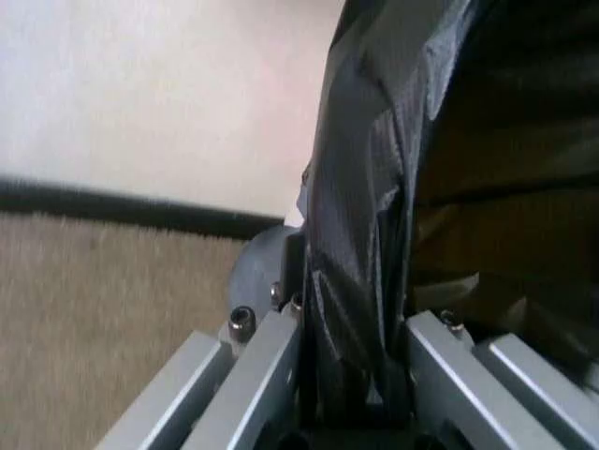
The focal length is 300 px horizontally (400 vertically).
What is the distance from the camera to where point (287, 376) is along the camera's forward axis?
83mm

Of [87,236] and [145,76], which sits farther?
[87,236]

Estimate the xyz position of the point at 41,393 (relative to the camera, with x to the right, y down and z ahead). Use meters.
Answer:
(-0.294, 0.142, 0.346)

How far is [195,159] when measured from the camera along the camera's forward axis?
42.9 centimetres

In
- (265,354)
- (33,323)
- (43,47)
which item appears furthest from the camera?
(33,323)

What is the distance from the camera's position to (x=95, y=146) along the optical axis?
0.385 metres

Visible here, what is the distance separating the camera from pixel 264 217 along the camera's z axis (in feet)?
1.753

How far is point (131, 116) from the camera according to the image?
37.0 centimetres

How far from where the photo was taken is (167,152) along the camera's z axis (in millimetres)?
411

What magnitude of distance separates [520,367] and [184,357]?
8.2 centimetres

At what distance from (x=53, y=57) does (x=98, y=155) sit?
0.103m

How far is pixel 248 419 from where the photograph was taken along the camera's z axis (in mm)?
62

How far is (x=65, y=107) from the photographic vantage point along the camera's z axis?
0.347 metres

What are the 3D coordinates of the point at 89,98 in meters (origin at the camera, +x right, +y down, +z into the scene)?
(-0.239, -0.111, 0.346)

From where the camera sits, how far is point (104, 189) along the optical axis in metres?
0.431

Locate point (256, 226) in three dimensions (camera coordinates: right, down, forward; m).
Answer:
(-0.072, -0.001, 0.545)

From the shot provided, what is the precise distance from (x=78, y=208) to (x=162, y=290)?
0.148 meters

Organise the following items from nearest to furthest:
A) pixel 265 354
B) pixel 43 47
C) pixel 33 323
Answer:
1. pixel 265 354
2. pixel 43 47
3. pixel 33 323

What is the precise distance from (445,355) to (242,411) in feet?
0.164

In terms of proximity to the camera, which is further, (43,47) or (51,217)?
(51,217)

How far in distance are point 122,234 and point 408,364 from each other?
1.594 ft

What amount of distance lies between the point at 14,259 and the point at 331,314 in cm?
48.7

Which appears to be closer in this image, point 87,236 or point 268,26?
point 268,26
